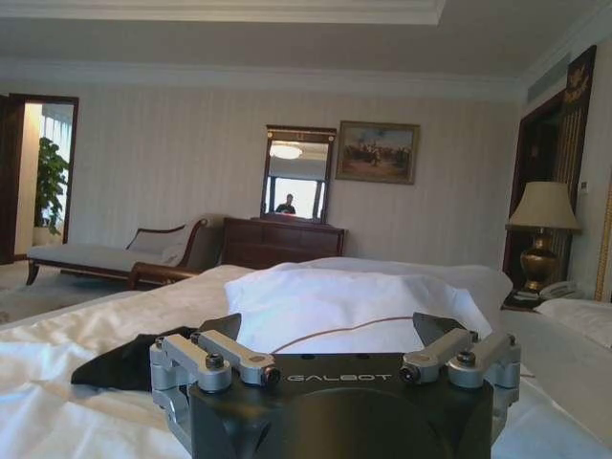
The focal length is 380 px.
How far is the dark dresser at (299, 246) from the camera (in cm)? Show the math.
True size: about 113.4 cm
Edges: (224, 241), (343, 250)
Apparent size = sqrt((343 - 224)^2 + (250 - 241)^2) = 119 px
Distance = focal length * true size / apparent size = 380 * 113.4 / 119 = 362.1 cm
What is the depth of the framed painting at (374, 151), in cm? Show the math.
True size: about 77.0 cm
Edges: (338, 149), (416, 155)
Apparent size = sqrt((416 - 338)^2 + (155 - 149)^2) = 78 px
Distance = focal length * true size / apparent size = 380 * 77.0 / 78 = 375.1 cm
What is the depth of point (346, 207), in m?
3.86
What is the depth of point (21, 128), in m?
4.41
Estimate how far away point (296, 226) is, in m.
3.48
